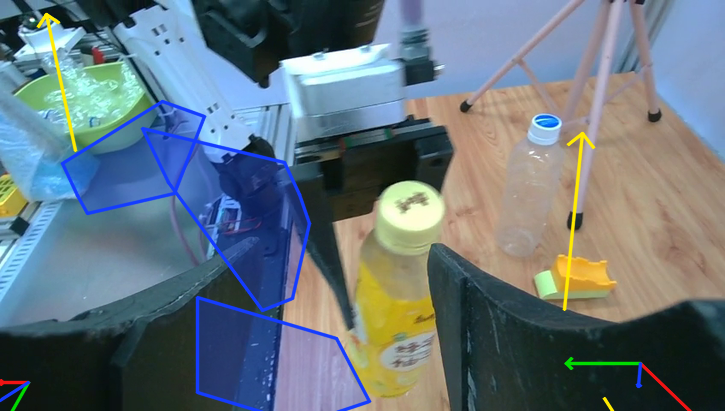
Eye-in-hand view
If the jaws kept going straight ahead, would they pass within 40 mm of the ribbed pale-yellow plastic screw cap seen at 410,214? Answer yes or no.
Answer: Yes.
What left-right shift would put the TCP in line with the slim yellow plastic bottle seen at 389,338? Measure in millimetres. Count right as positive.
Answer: 24
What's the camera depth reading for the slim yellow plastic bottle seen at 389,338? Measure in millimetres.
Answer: 215
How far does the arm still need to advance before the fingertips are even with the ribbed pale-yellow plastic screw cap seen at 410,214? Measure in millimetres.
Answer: 18
